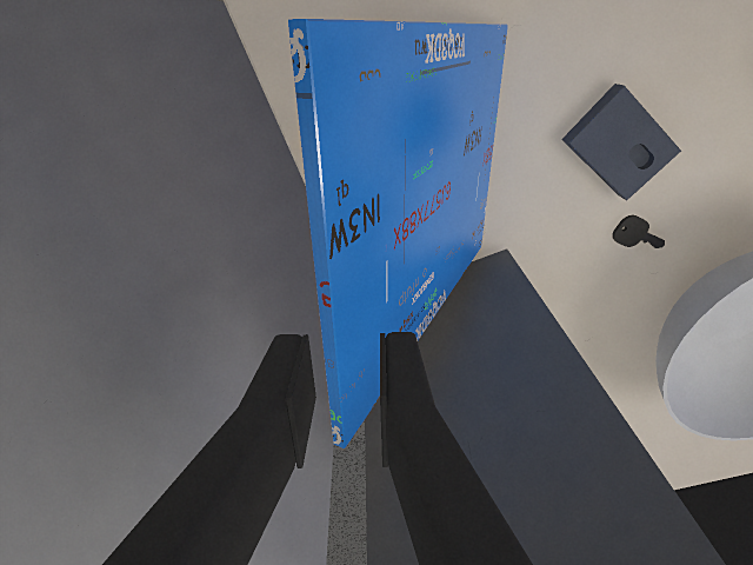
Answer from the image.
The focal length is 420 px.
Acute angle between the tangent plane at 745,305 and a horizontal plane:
0°
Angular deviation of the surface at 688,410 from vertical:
24°
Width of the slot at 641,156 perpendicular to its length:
1.2 centimeters
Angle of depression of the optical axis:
59°
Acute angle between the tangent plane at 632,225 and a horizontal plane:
2°
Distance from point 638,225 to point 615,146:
7.6 centimeters
